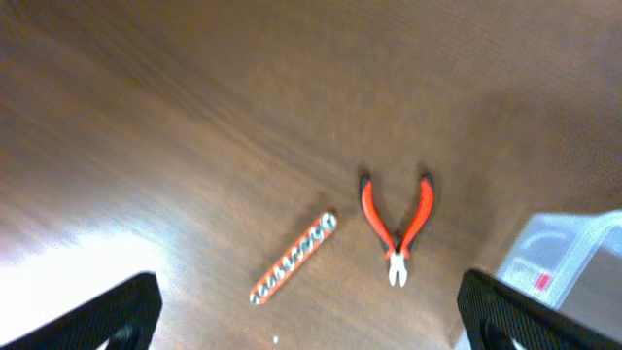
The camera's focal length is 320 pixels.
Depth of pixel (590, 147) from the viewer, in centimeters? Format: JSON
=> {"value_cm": 29.2}
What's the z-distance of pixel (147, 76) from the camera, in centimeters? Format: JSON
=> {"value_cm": 35.5}
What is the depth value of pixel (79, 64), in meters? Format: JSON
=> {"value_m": 0.367}
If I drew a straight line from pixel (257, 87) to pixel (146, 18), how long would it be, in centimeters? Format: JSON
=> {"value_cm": 15.7}
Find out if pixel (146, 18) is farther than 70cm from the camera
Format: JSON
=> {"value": false}
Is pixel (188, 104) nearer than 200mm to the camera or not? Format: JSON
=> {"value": false}
